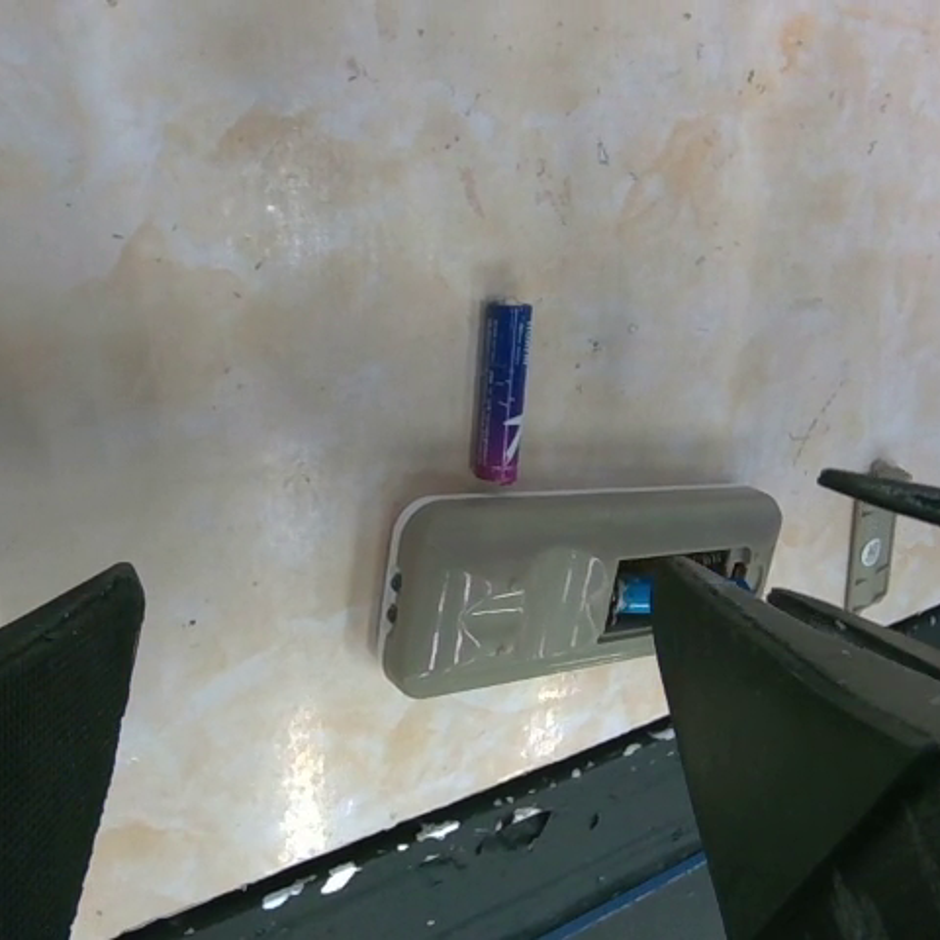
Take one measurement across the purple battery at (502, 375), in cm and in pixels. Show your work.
Real size ≈ 4.2 cm
Edge pixels: (495, 482), (508, 304)
Size in pixels = √((508 - 495)² + (482 - 304)²) = 178 px
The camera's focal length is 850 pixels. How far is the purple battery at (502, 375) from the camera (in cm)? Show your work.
Depth = focal length · real size / size in pixels = 850 · 4.2 / 178 = 20.1 cm
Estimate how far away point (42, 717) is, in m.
0.10
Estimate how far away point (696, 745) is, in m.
0.13
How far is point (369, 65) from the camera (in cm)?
16.9
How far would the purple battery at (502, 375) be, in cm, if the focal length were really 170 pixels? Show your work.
Depth = focal length · real size / size in pixels = 170 · 4.2 / 178 = 4.0 cm
